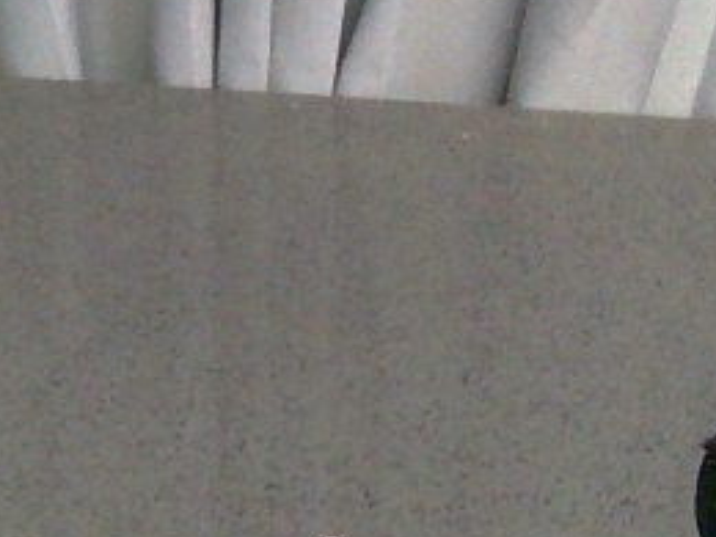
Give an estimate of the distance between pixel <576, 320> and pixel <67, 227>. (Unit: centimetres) about 24.7 cm
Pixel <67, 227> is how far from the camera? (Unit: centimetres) about 54.3 cm
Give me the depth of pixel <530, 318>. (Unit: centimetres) about 51.1 cm
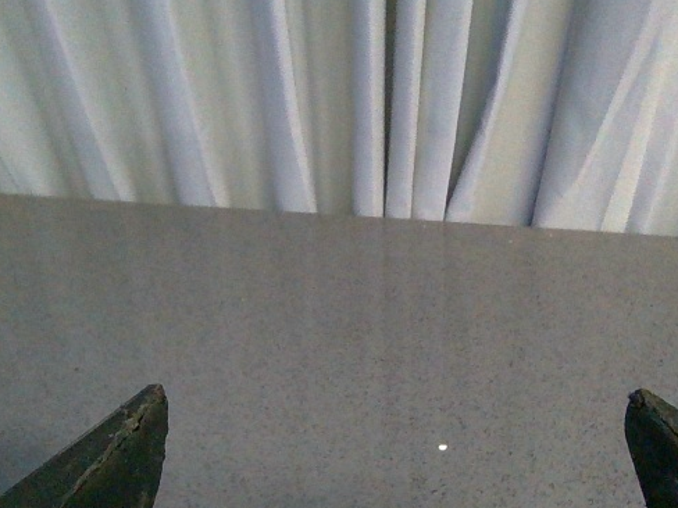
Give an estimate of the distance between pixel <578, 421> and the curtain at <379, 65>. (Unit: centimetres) about 40.4 cm
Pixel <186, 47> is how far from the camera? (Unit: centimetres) about 65.1 cm
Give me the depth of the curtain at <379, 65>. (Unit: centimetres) about 59.7 cm
